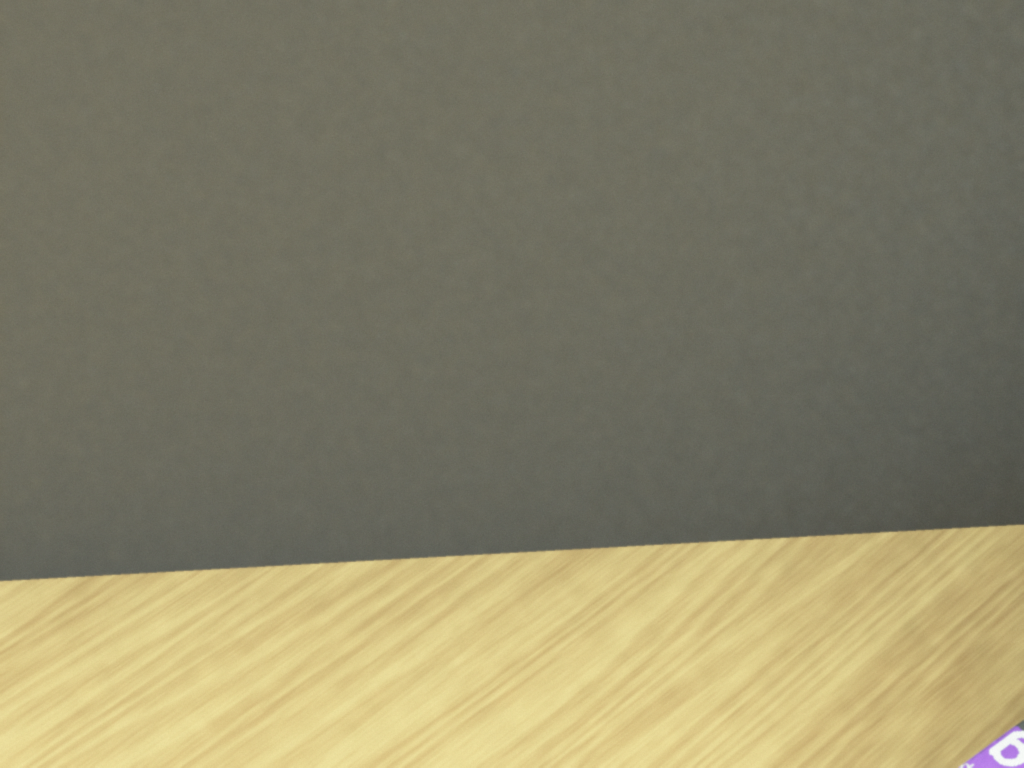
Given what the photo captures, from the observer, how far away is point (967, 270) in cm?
58.0

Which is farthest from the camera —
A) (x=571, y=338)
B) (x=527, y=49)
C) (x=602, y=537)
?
(x=602, y=537)

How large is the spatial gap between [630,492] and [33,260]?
0.170 metres

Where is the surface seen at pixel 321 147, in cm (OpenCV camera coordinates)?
(-4.2, -5.2, 53.3)

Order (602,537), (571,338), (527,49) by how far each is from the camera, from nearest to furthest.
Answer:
(527,49), (571,338), (602,537)

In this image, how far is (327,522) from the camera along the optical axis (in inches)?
24.66

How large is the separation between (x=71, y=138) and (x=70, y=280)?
1.69 inches

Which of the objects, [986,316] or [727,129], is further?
[986,316]

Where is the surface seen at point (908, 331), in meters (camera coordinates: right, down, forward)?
(0.097, -0.013, 0.594)

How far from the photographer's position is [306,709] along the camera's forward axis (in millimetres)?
607

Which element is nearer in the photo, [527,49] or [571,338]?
[527,49]

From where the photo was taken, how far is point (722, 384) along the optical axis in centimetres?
60.2

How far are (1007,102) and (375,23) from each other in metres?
0.144

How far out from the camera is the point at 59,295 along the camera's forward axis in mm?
558

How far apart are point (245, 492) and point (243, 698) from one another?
5.2 cm

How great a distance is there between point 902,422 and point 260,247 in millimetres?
175

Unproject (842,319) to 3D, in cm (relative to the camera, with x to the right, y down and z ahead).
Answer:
(8.0, -1.6, 58.9)

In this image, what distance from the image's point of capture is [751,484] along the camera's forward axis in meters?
0.632

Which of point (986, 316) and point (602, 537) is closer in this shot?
point (986, 316)

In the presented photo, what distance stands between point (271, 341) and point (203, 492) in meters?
0.057

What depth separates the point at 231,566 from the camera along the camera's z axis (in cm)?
63.6

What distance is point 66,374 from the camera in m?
0.577

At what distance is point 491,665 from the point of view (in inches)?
24.32
